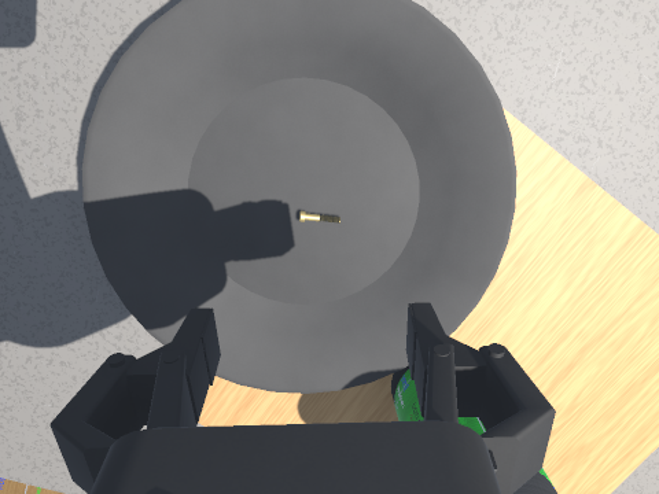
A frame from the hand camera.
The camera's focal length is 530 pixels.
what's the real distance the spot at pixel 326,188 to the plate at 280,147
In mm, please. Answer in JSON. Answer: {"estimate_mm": 33}
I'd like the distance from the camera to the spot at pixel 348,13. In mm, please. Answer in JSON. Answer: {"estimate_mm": 255}
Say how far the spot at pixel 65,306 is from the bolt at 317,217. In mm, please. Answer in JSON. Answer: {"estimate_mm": 158}
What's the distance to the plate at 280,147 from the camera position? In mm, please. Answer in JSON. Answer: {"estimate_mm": 287}
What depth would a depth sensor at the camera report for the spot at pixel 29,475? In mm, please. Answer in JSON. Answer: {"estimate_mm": 351}
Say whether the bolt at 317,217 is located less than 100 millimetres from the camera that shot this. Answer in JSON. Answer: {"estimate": false}
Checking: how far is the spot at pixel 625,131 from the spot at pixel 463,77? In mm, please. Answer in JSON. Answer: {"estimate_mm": 108}
